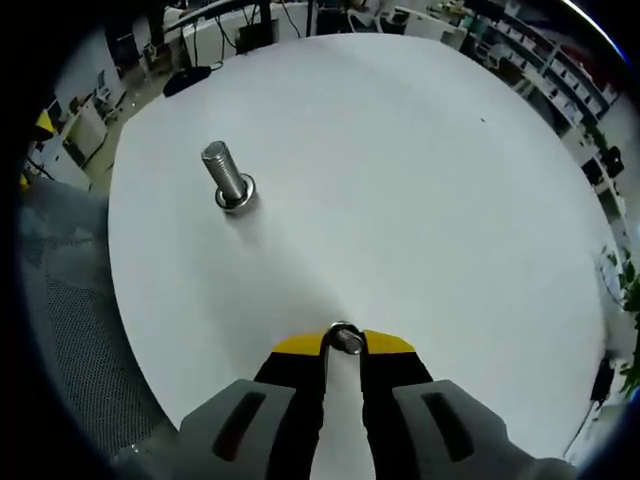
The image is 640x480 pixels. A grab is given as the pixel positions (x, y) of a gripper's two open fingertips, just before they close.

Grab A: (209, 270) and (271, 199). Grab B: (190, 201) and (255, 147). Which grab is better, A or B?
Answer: B

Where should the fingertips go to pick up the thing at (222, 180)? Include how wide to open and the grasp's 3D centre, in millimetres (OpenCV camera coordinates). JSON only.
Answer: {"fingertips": [[205, 193], [251, 164]], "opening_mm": 41, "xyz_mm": [-80, -45, 139]}

